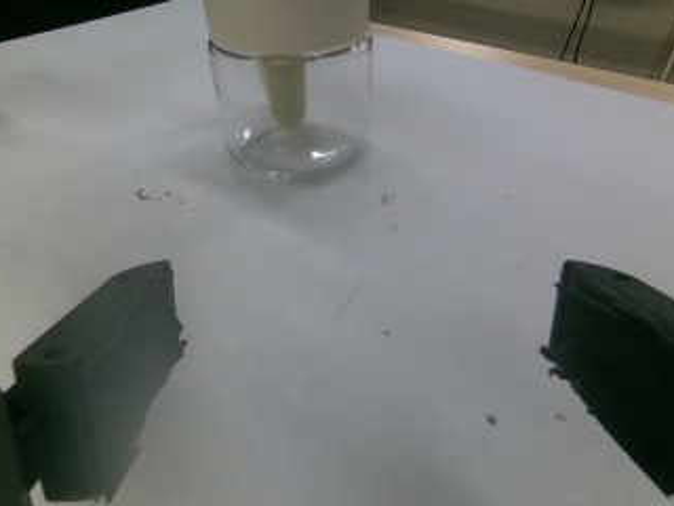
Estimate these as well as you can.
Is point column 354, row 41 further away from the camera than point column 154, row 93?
nope

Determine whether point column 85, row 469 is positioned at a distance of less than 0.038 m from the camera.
nope

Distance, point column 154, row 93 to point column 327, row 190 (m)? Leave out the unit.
0.191

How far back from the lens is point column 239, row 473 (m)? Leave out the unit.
0.135

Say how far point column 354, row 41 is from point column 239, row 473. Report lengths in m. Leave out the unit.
0.187

